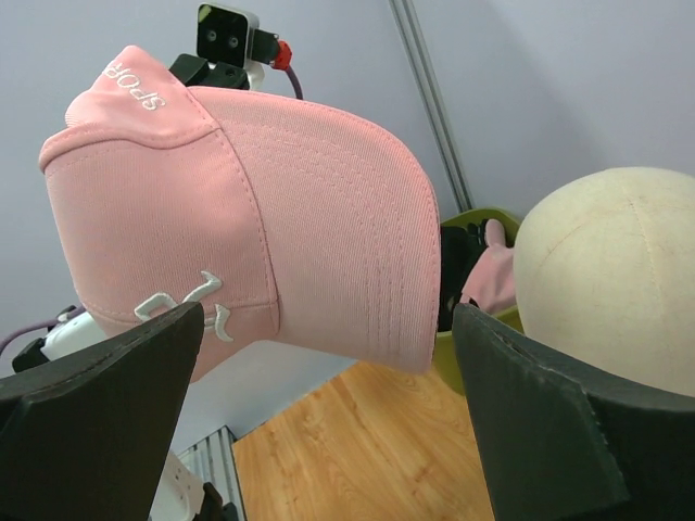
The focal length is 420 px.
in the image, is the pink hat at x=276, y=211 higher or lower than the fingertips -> Higher
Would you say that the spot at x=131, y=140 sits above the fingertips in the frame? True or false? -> True
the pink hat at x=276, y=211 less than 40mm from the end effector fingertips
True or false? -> False
